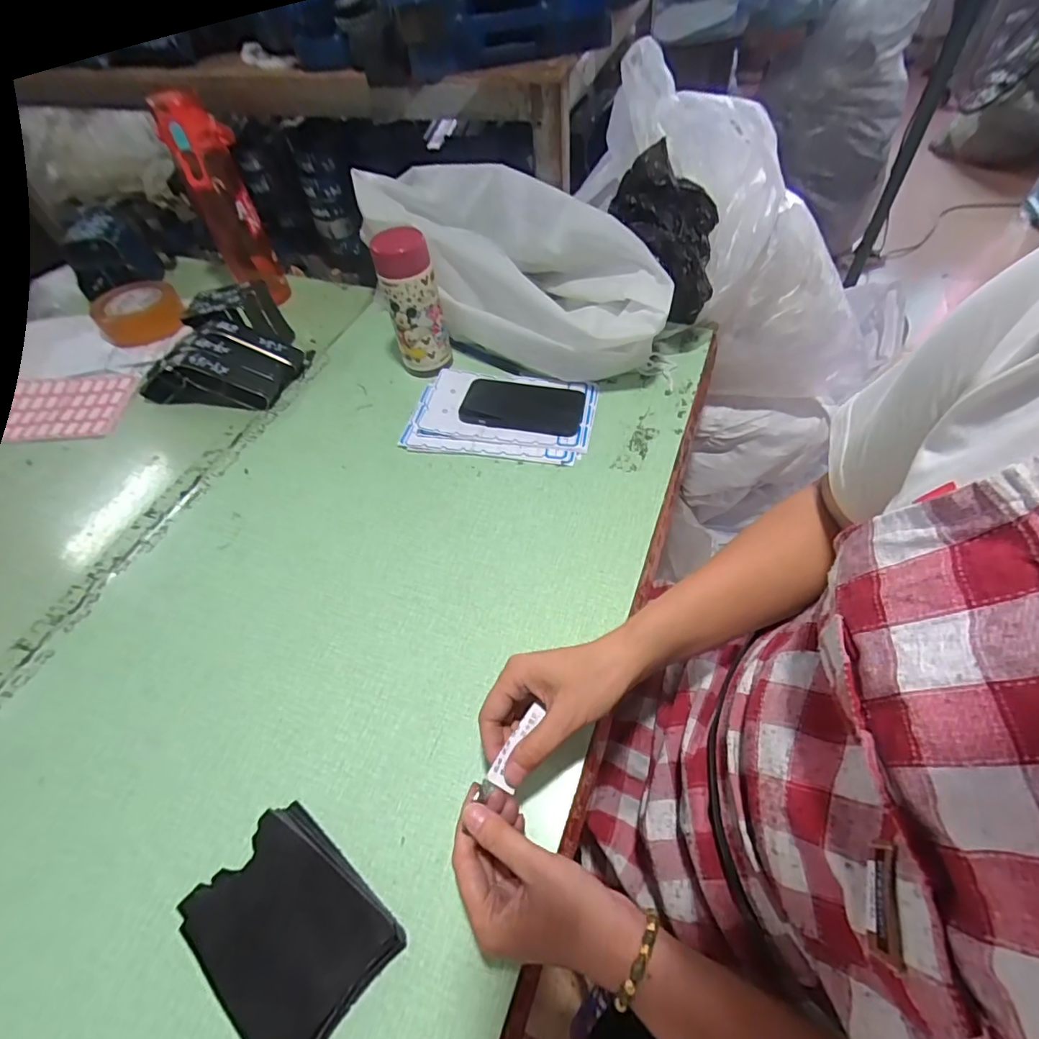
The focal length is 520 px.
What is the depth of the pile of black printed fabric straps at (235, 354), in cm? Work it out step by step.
Edge pixels: (150, 368), (306, 368)
True span ~ 21.1 cm
Span in the image = 306 - 150 = 156 px
Depth = focal length * true span / span in the image = 520 * 21.1 / 156 = 70.3 cm
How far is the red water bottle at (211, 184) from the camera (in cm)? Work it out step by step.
Edge pixels: (173, 90), (282, 304)
True span ~ 34.2 cm
Span in the image = sqrt((282 - 173)**2 + (304 - 90)**2) = 240 px
Depth = focal length * true span / span in the image = 520 * 34.2 / 240 = 74.1 cm
